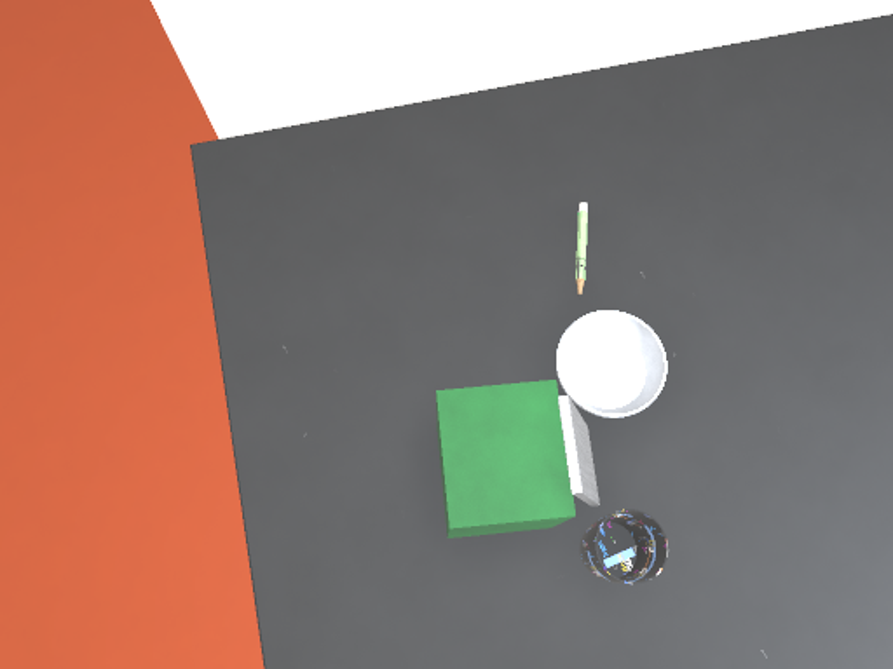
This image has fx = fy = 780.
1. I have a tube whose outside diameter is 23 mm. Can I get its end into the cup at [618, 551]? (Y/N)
Y
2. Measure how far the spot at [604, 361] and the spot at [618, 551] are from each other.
158 mm
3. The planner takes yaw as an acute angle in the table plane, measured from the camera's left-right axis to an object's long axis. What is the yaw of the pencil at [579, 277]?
85°
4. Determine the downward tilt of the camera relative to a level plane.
72°
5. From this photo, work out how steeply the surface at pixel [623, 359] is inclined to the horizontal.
0°
